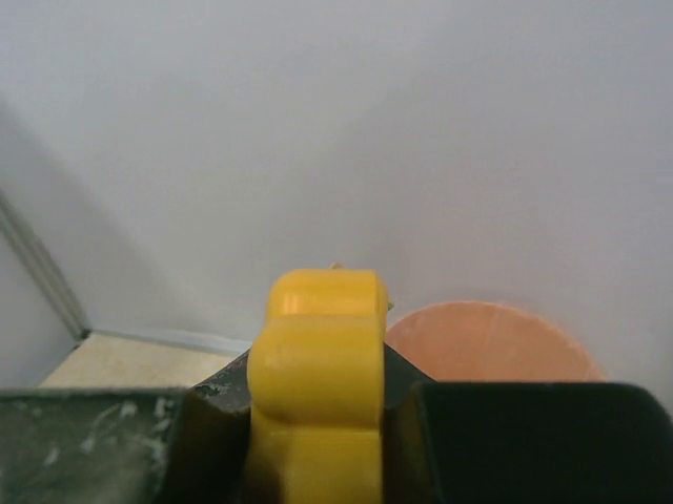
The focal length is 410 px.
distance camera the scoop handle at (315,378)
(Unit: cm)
Approximately 5.8cm.
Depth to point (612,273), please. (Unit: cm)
Approximately 51.7cm.
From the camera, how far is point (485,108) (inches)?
Approximately 17.6in.
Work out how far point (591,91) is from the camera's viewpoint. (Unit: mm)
Approximately 409mm.
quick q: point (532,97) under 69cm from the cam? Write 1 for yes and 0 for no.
1
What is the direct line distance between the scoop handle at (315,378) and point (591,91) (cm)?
Approximately 47.2cm.
